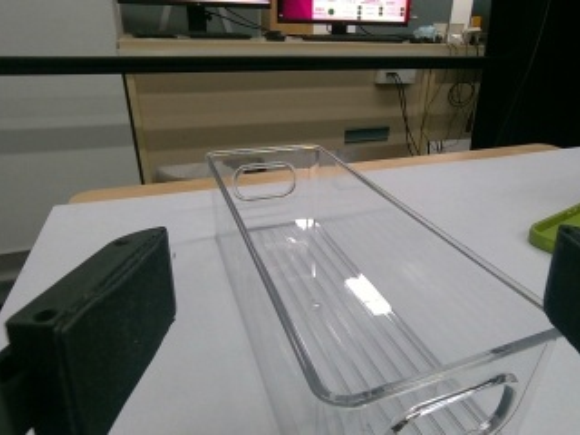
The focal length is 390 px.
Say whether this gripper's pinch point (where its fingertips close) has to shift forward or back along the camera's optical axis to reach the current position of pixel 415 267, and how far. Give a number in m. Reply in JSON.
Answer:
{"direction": "forward", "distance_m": 0.111}

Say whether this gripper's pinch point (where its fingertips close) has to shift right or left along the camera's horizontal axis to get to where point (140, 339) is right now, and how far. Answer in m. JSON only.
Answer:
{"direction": "left", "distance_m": 0.047}

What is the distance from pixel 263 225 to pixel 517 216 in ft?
0.85

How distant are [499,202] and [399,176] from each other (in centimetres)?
12.4

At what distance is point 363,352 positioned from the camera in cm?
22.4

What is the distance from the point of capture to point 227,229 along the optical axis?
0.852 ft

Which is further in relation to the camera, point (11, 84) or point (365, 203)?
point (11, 84)

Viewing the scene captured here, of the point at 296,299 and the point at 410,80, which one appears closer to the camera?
the point at 296,299

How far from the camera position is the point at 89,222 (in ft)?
1.25

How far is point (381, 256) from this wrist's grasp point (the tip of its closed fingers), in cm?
15.6

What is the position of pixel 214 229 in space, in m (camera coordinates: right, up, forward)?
(-0.067, -0.011, 0.362)

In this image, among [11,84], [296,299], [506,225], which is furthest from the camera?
[11,84]

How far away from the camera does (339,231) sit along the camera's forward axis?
0.32 meters

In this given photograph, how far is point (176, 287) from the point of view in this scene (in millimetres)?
287

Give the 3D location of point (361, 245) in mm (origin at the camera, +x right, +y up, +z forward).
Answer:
(53, -21, 288)

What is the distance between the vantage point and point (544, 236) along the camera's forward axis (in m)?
0.33

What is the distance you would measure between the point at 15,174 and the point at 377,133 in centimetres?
133.7

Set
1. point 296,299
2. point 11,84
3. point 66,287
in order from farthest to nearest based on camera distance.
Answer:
point 11,84, point 296,299, point 66,287

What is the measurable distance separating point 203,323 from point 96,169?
1.29 metres

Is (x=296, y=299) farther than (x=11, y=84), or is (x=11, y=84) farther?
(x=11, y=84)

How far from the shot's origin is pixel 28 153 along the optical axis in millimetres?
1290

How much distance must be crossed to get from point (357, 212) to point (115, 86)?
1.24m

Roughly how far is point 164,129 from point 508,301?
1.42m

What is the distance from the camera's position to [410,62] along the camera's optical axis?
1241mm

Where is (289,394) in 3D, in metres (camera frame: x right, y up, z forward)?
(0.000, -0.070, 0.155)

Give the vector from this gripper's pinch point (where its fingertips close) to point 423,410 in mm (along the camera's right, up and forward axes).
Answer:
(25, -54, 9)

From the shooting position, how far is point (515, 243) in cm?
33.6
